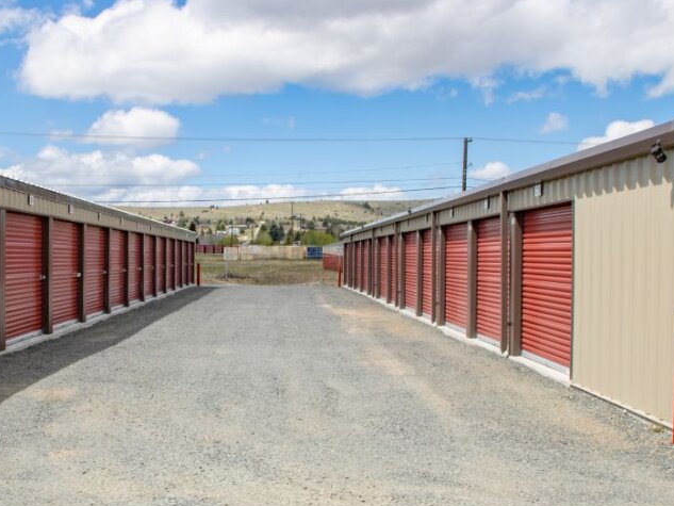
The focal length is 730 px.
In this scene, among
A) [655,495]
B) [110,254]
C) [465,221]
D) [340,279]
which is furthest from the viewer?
[340,279]

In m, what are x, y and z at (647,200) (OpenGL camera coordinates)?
(3.39, 0.57, -8.39)

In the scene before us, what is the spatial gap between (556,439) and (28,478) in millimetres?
4929

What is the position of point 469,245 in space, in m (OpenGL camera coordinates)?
(2.82, 0.16, -16.08)

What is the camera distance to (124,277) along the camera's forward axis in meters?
23.5

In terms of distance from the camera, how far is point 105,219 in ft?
66.7

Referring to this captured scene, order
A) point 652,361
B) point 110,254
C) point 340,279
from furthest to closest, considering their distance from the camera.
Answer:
point 340,279
point 110,254
point 652,361

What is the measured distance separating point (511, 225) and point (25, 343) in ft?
30.6

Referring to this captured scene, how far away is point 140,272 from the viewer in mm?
26070

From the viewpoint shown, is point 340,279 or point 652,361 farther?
point 340,279

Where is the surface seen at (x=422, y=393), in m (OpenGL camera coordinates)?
(1.07, -1.80, -9.45)

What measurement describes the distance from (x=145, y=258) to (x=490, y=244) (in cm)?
1589

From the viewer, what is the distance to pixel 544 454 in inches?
268

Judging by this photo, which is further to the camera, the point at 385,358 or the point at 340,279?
the point at 340,279

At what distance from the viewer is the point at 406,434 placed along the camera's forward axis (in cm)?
736

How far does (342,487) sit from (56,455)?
257 cm

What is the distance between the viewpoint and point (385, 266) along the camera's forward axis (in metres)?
28.3

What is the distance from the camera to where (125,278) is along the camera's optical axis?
77.2 feet

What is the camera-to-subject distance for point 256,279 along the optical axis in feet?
165

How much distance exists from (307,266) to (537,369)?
52.3 metres

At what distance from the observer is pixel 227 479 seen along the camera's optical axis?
227 inches

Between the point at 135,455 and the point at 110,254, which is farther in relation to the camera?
the point at 110,254

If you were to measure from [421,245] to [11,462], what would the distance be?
54.4 ft
